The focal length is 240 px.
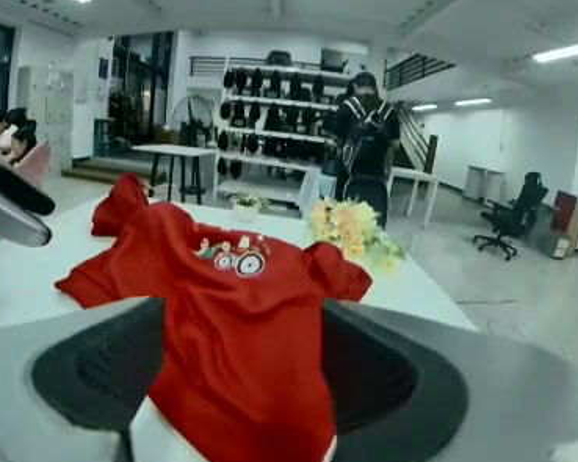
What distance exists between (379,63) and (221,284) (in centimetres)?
391.6

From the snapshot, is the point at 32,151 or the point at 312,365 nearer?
the point at 312,365

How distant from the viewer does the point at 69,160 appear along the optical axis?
2865 millimetres

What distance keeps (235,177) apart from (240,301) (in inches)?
116.35

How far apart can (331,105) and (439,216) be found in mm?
2686

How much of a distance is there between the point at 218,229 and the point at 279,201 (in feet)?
10.199

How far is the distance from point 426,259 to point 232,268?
2.750 meters

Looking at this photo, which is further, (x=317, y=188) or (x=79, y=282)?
(x=317, y=188)

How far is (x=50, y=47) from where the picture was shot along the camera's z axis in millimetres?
1909

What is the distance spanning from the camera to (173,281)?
0.965 feet

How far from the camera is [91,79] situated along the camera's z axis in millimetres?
3052

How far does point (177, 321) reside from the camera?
233 mm

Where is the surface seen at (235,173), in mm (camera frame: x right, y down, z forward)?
(-693, -760, 3009)

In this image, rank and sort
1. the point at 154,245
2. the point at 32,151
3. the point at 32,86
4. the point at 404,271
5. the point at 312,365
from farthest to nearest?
1. the point at 32,86
2. the point at 32,151
3. the point at 404,271
4. the point at 154,245
5. the point at 312,365

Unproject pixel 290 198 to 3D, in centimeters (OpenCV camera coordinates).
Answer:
(2.8, -43.9, 321.0)

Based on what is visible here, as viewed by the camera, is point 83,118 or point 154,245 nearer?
point 154,245

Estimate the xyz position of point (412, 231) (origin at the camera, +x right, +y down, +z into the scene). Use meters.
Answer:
(1.708, 0.040, 3.248)

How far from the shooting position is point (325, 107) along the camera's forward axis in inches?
107.88

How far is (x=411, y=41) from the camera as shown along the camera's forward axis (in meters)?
2.731

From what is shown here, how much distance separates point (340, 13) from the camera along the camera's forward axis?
98.37 inches

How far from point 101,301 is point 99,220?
0.220m

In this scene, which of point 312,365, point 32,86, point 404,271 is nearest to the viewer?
point 312,365

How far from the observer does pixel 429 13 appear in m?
1.988
